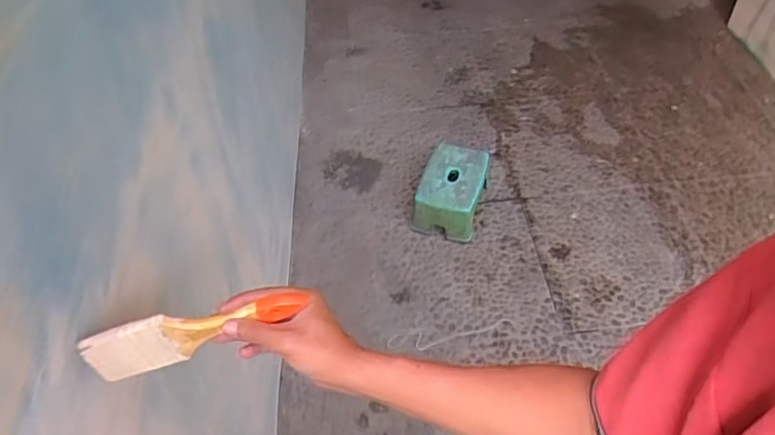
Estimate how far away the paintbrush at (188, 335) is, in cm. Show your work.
Opposite edges: (86, 362), (308, 296)
Actual size across the line of sight ≈ 21.9 cm
Apparent size = √((308 - 86)² + (362 - 296)²) = 232 px
Focal length ≈ 580 px
Distance from the camera = focal length × actual size / apparent size = 580 × 21.9 / 232 = 54.8 cm
